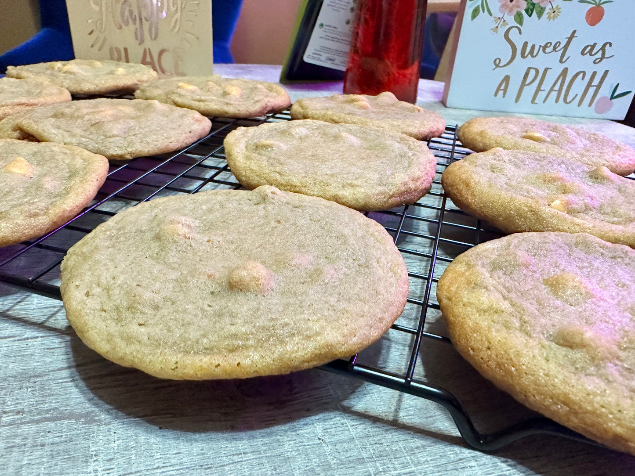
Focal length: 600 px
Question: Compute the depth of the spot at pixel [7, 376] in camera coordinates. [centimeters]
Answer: 13.7 centimeters

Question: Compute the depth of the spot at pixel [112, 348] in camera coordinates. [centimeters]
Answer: 13.0 centimeters

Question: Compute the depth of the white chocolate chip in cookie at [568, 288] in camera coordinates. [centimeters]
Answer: 14.3 centimeters

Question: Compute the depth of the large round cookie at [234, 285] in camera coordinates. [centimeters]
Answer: 14.0 centimeters

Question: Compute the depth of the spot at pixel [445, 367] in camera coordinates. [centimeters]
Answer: 14.9 centimeters

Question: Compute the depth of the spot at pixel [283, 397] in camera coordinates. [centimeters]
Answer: 13.9 centimeters

